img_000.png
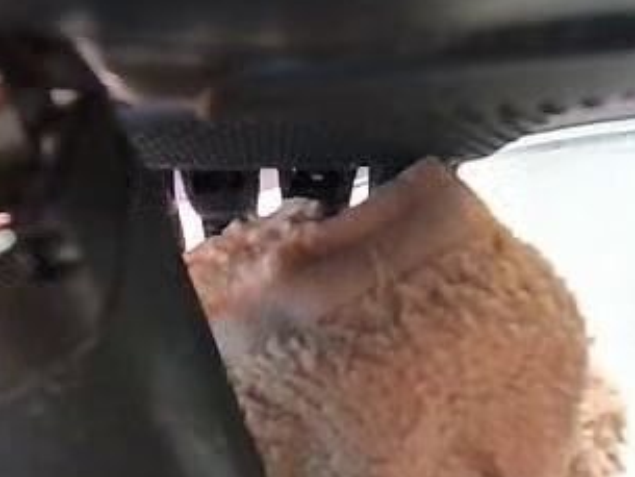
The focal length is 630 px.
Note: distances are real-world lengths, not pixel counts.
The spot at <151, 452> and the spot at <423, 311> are 42 mm apart.
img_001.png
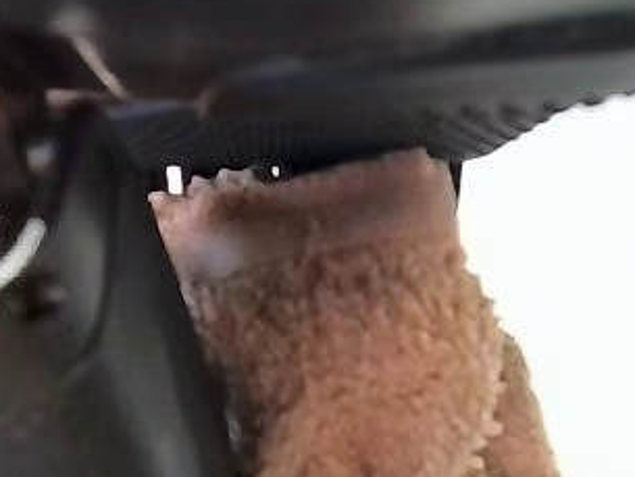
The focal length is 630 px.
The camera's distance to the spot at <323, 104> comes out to 64 mm.
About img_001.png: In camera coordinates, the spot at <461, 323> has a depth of 73 mm.
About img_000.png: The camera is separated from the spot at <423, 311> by 87 mm.
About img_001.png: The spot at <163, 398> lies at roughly 66 mm from the camera.
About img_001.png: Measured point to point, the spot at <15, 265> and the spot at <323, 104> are 33 mm apart.
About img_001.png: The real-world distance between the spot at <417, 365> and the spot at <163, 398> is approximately 29 mm.
